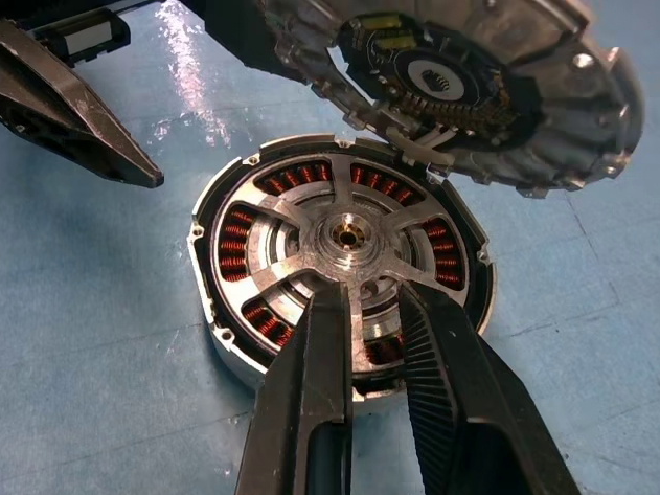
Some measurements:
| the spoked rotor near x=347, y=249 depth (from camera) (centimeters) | 12.2 |
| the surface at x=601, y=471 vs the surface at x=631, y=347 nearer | surface at x=601, y=471 |
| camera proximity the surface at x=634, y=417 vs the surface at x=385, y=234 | surface at x=385, y=234 |
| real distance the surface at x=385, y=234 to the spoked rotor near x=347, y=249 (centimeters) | 1.4 |
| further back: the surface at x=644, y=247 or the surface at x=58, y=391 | surface at x=644, y=247 |
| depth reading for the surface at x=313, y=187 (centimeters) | 14.6 |
